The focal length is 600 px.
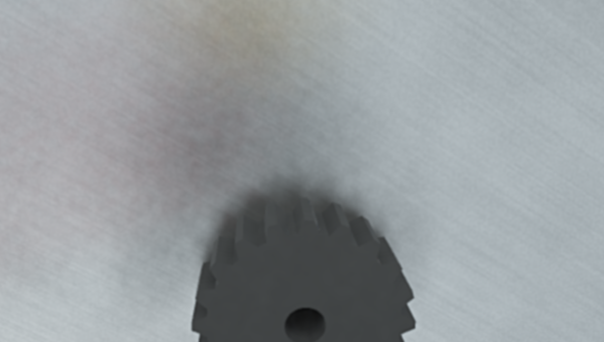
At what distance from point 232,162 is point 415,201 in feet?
0.144

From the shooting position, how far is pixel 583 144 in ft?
0.465

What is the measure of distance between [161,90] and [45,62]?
24 millimetres

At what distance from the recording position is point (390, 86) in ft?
0.441

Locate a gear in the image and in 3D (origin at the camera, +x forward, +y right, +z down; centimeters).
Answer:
[308,339], at (13.5, 0.1, 3.8)

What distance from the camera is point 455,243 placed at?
0.479 ft

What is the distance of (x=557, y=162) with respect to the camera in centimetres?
14.2

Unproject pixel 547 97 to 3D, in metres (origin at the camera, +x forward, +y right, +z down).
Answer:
(0.138, 0.056, -0.017)

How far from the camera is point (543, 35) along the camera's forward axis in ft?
0.440

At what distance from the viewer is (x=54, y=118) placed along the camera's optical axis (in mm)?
131

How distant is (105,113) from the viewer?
5.17 inches

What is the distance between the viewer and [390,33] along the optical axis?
5.18 inches

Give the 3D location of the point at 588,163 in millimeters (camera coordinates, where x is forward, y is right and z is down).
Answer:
(143, 68, -2)
